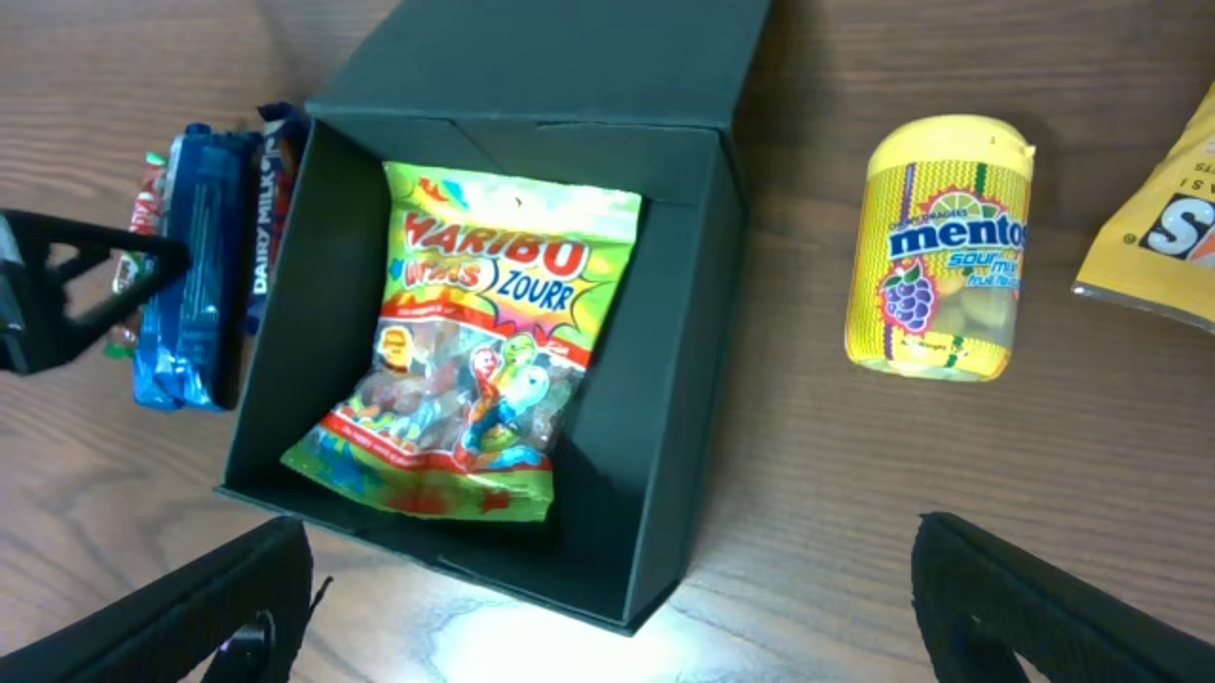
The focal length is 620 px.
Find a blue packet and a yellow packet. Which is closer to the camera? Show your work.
Blue packet: pixel (186, 312), depth ≈ 36.3 cm
Yellow packet: pixel (1149, 264), depth ≈ 22.4 cm
Compare the depths: 22.4 < 36.3
Closer: yellow packet
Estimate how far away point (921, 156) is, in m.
0.222
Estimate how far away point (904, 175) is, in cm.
22.5
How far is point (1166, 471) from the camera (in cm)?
22.8
